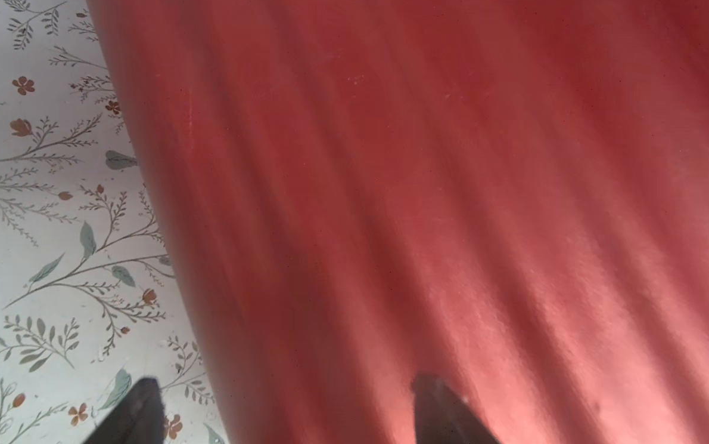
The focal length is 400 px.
Which is closest to the camera between point (569, 341) and point (173, 337)? Answer in JSON. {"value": "point (569, 341)"}
Which one is more in the foreground, point (40, 179) or point (656, 144)? Answer in JSON. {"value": "point (656, 144)"}
What distance is point (174, 370) from the camera at, in inches? Answer in JSON. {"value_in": 12.3}
Tell me the distance between point (656, 144) and point (569, 341). (Unit: inches) Answer in JSON. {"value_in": 2.3}
does point (487, 404) exceed 3 inches in distance from the camera
Answer in JSON. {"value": true}
How far away from the viewer does point (525, 403) sit, in inches? Answer in JSON. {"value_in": 5.1}
